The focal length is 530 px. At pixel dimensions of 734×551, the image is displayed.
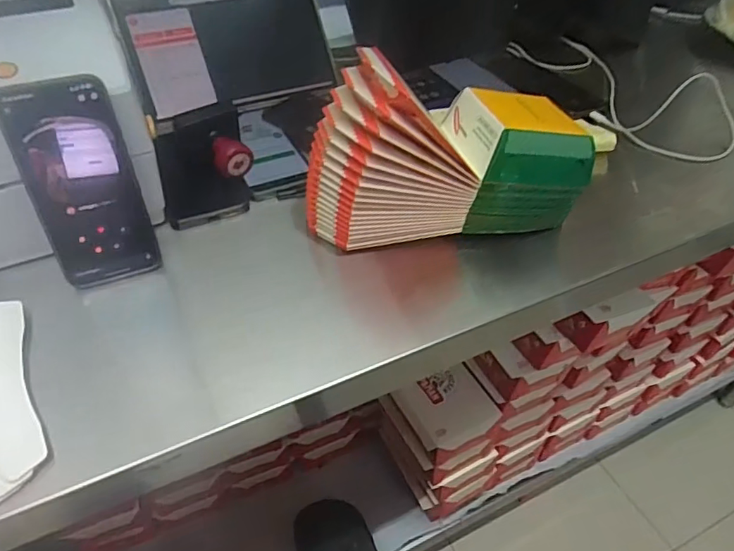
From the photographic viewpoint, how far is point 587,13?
82.0 centimetres

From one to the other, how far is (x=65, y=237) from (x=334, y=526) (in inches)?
24.18

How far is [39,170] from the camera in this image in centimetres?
40.8

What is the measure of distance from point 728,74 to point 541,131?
0.525m

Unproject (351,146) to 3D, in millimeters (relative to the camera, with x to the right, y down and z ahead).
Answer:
(-13, -105, 433)

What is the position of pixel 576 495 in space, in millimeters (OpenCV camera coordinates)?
(507, 533, 1291)

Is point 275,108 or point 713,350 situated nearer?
point 275,108

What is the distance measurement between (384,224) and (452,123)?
0.125 metres

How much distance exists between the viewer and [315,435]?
3.012 feet

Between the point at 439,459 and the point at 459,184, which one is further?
the point at 439,459

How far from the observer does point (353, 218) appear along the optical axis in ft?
1.510

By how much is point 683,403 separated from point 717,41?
71.4 centimetres

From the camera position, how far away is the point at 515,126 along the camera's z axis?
44.3cm

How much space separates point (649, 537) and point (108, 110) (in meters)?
1.264

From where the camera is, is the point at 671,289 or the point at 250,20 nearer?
the point at 250,20

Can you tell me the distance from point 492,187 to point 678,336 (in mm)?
660

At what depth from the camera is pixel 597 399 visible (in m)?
0.923

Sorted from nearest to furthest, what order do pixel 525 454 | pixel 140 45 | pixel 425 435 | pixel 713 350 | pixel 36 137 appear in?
1. pixel 36 137
2. pixel 140 45
3. pixel 425 435
4. pixel 525 454
5. pixel 713 350

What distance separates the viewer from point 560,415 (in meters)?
0.886

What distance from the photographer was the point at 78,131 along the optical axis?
16.17 inches

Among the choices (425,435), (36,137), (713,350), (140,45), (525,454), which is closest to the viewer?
(36,137)

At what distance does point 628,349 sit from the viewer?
86.0cm

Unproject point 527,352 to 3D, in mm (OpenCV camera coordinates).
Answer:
(216, 103, 714)
